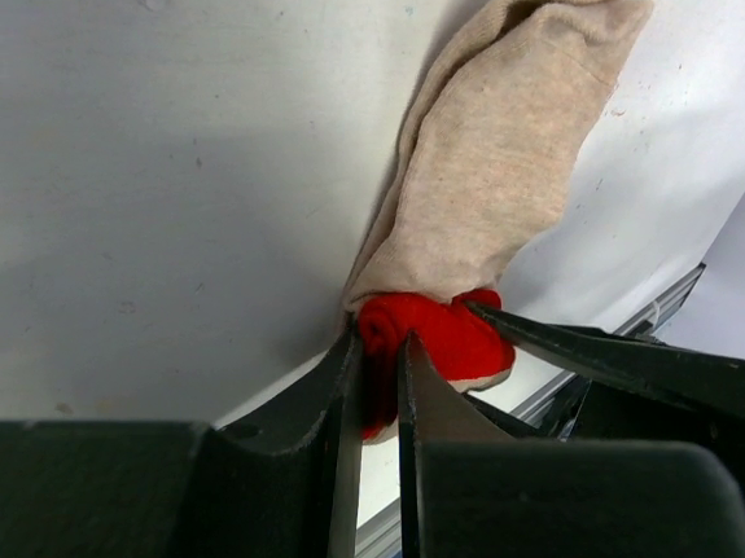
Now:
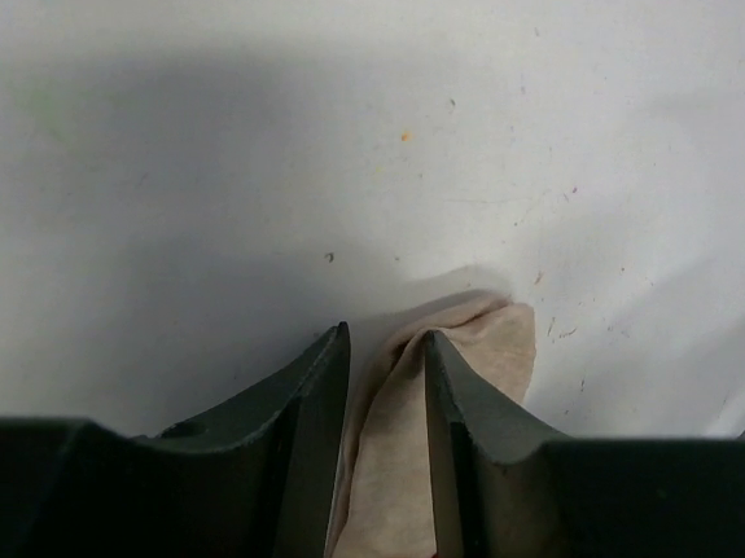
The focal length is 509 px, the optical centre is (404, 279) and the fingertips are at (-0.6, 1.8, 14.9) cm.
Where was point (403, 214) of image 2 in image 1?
out of view
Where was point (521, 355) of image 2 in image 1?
[600, 83]
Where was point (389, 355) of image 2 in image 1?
[504, 8]
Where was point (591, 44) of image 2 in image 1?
out of view
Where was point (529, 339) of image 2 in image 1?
[614, 66]
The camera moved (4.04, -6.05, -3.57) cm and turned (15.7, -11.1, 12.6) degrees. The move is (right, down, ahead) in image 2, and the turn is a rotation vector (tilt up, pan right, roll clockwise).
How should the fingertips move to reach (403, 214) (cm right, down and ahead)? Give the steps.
Same point in image 1: out of view, so can't triangulate
Estimated depth: about 16.0 cm
Right of the camera = (x - centre x) * depth / focal length = (403 - 404) * 16.0 / 509 = 0.0 cm
Down from the camera = (y - centre y) * depth / focal length = (214 - 279) * 16.0 / 509 = -2.0 cm
Offset = (right, down, depth) - fingertips = (0.0, -2.0, 16.0) - (-0.6, 1.8, 14.9) = (0.6, -3.8, 1.1) cm
Is that point where the fingertips would close? no
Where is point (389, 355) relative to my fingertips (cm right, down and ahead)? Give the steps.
Same point in image 1: (504, 8)
Lens distortion: small
With the camera's turn undone = (504, 8) rotated by (-15.7, 11.1, -12.6) degrees = (550, 135)
Shift in y = 135 - 355 = -220 px
Pixels from centre = 135 - 279 = -144 px
Depth = (focal length * move down - pixels from centre * move ahead) / shift = (509 * (-6.05) - (-144) * (-3.57)) / (-220) = (-3079.45 - 514.08) / (-220) = -3593.53 / (-220) = 16.3 cm
Right of the camera = (x - centre x) * depth / focal length = (389 - 404) * 16.3 / 509 = -0.5 cm
Down from the camera = (y - centre y) * depth / focal length = (355 - 279) * 16.3 / 509 = 2.4 cm
Offset = (right, down, depth) - fingertips = (-0.5, 2.4, 16.3) - (-0.6, 1.8, 14.9) = (0.1, 0.6, 1.4) cm
Is that point where the fingertips would close? maybe
